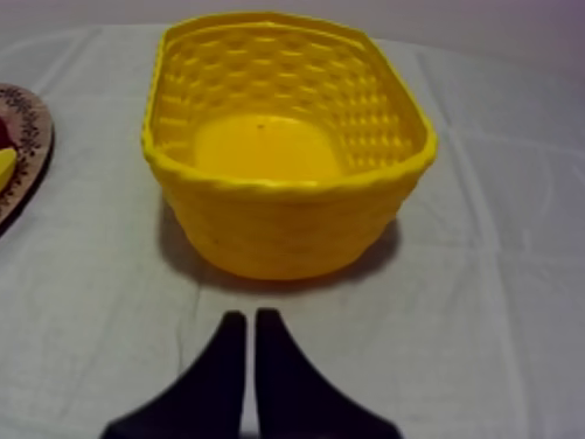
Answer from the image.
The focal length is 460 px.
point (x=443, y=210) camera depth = 37.9 centimeters.
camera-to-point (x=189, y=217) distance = 25.9 centimeters.
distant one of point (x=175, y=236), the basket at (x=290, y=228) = Point (x=175, y=236).
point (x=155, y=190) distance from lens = 35.8 centimeters.
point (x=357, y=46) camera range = 37.8 centimeters.
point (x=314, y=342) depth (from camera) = 28.2 centimeters.
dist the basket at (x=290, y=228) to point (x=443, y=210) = 18.4 centimeters.
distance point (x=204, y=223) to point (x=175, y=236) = 8.2 centimeters.
